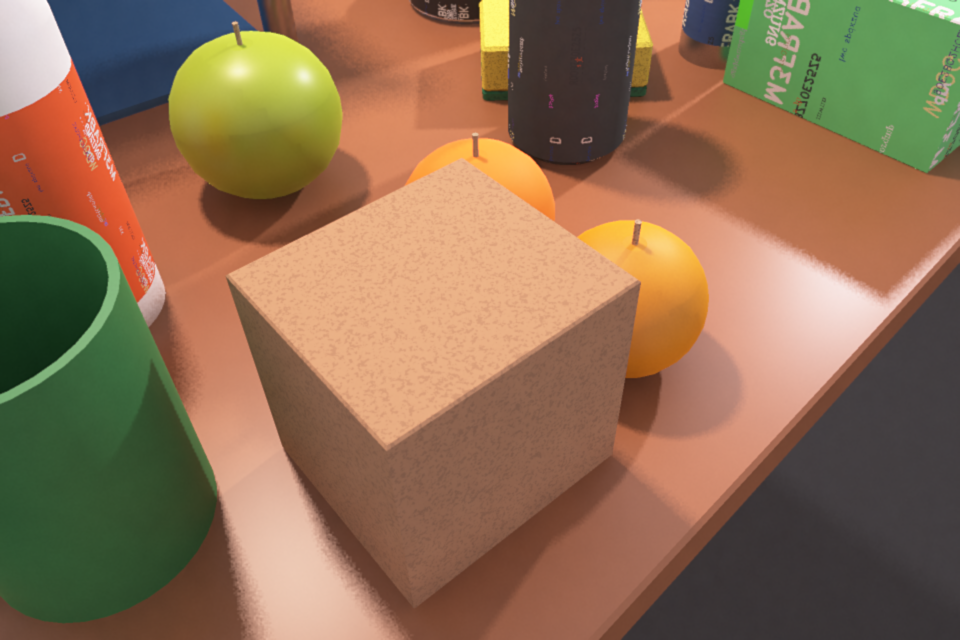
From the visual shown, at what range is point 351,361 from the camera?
0.221m

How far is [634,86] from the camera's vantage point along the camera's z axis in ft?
1.553

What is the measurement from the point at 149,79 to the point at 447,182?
30.4cm

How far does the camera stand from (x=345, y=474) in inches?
9.79

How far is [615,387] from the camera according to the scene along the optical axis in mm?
272

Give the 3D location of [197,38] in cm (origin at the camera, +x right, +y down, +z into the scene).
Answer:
(-18.2, -18.1, 52.7)

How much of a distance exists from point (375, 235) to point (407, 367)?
0.056 m

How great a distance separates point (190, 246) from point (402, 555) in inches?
8.57

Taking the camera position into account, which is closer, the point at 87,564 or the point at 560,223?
the point at 87,564

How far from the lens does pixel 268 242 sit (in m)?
0.394

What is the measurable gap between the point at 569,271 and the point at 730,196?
201mm

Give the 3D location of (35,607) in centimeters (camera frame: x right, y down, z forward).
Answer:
(-14.0, 9.0, 25.7)

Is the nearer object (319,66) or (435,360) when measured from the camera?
(435,360)

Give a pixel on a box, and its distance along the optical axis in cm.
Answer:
[440, 366], 21.9 cm

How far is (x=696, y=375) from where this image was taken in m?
0.331

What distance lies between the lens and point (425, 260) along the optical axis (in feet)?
0.814

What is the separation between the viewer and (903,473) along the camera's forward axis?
4.230 ft

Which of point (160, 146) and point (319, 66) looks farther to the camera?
point (160, 146)
